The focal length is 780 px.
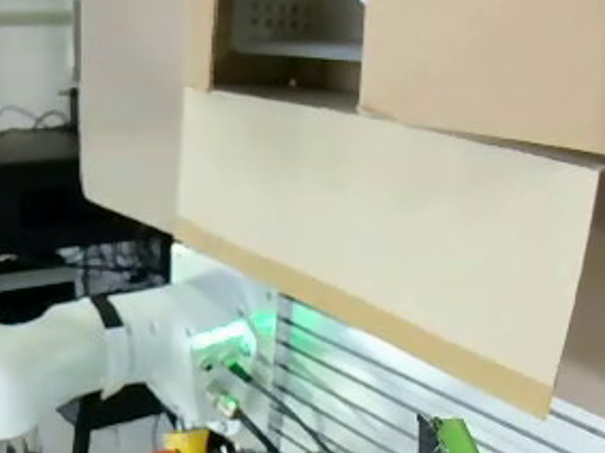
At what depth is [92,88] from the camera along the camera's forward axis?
857 mm

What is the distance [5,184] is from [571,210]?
4.217 feet

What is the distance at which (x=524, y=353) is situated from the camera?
356 millimetres

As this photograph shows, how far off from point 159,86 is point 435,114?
1.433 ft

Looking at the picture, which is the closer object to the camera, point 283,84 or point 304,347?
point 283,84

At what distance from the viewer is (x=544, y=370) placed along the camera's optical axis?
34.7 centimetres

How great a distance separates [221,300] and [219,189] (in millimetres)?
343

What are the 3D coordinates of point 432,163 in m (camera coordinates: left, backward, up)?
(-0.067, -0.394, 0.032)

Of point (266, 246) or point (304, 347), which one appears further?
point (304, 347)

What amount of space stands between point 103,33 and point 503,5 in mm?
592

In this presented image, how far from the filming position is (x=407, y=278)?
0.41 meters

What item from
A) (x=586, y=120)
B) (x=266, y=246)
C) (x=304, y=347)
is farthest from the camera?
(x=304, y=347)

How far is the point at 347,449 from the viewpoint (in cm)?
76.8

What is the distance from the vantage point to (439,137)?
1.284 ft

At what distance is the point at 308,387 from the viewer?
2.615 ft

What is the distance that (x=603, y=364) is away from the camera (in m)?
0.44

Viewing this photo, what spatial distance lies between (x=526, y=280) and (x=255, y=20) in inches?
11.38

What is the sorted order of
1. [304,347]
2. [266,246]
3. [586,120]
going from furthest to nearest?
[304,347]
[266,246]
[586,120]

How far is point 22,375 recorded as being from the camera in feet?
2.19

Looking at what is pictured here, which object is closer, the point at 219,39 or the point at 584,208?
the point at 584,208

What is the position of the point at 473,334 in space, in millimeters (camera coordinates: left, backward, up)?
(-86, -379, -53)

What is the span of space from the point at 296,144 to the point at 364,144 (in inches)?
2.20

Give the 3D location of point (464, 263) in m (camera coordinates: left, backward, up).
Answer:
(-0.082, -0.382, -0.018)
